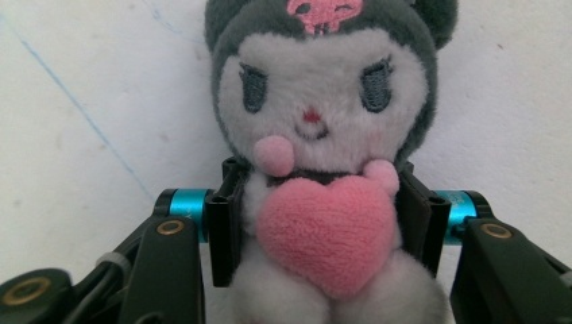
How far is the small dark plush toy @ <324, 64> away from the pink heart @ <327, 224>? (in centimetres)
3.1 cm
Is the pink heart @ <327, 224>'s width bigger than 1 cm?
yes
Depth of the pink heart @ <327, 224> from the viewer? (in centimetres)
5.5 cm
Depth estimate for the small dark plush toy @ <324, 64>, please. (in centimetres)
5.8 cm
